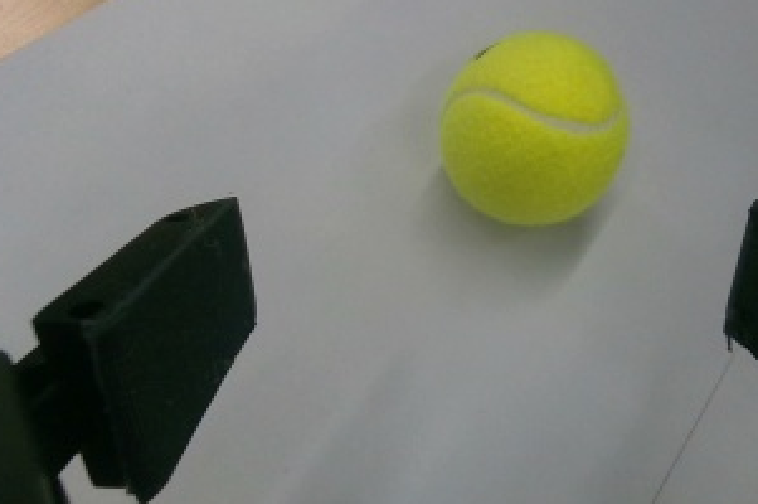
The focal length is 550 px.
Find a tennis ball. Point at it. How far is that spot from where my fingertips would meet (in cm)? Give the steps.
Where the fingertips would meet: pixel (480, 248), depth ≈ 10.8 cm
Tennis ball: pixel (532, 127), depth ≈ 16.8 cm
Ahead = object depth - fingertip depth = 16.8 - 10.8 = 6.0 cm
Right of the fingertips ≈ 1.9 cm
Down from the fingertips ≈ -4.0 cm
Total distance = sqrt(ahead^2 + right^2 + down^2) = sqrt(6.0^2 + 1.9^2 + (-4.0)^2) = 7.5 cm
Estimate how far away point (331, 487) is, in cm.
17.2
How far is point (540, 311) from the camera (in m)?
0.206
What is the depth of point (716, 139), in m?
0.255
